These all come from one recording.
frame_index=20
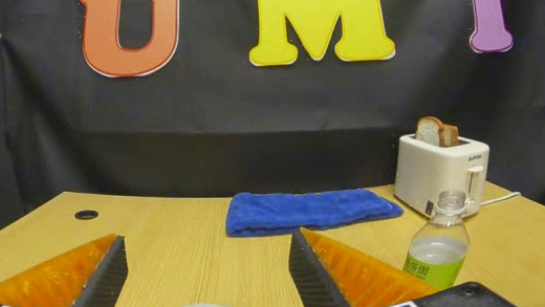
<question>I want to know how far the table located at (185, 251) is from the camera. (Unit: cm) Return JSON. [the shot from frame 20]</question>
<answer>{"answer_cm": 52.0}</answer>
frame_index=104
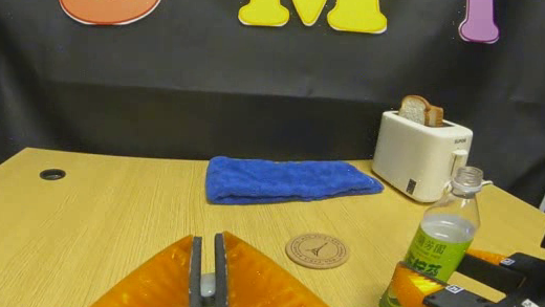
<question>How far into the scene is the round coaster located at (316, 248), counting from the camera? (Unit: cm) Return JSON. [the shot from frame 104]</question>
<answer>{"answer_cm": 44.2}</answer>
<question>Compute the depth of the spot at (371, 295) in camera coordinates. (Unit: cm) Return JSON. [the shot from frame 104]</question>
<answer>{"answer_cm": 35.5}</answer>
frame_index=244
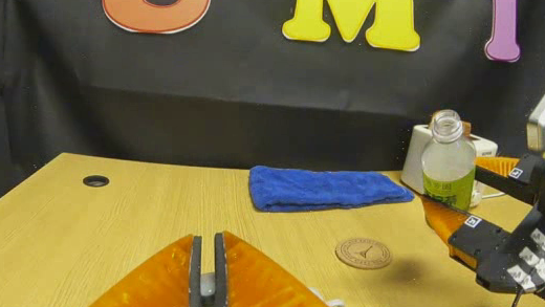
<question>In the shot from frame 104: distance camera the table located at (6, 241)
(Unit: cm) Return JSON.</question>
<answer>{"answer_cm": 32.8}</answer>
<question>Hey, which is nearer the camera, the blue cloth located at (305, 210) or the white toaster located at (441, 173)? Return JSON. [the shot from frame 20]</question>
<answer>{"answer": "white toaster"}</answer>
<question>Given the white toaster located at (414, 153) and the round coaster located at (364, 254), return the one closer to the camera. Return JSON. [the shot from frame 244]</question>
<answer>{"answer": "round coaster"}</answer>
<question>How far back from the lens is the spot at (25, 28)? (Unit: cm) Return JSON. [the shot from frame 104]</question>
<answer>{"answer_cm": 56.8}</answer>
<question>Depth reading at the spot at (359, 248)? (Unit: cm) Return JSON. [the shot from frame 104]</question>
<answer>{"answer_cm": 45.0}</answer>
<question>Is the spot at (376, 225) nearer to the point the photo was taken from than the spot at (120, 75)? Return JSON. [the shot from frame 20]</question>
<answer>{"answer": true}</answer>
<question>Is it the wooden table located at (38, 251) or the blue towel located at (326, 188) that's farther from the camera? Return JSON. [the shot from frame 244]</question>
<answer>{"answer": "blue towel"}</answer>
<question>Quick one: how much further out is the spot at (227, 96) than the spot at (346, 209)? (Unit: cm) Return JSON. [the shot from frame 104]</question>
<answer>{"answer_cm": 10.7}</answer>
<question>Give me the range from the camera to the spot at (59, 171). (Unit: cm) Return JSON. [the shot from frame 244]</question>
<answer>{"answer_cm": 58.7}</answer>
